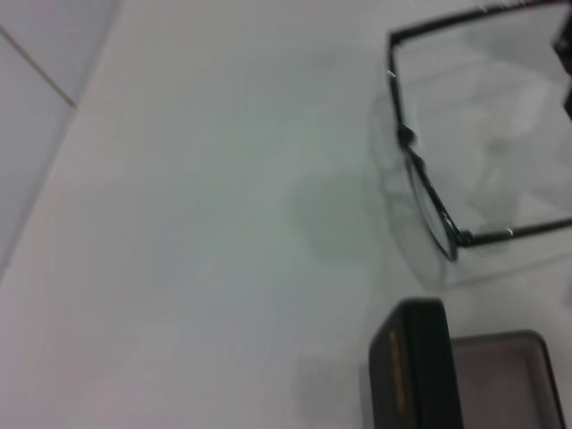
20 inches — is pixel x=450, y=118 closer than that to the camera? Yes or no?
yes
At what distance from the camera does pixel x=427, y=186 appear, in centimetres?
~32.2 centimetres
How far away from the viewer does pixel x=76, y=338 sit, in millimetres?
~346 millimetres
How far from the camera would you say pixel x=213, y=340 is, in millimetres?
~319 millimetres
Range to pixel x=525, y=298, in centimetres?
~28.0 centimetres
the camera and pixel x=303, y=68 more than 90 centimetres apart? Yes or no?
no
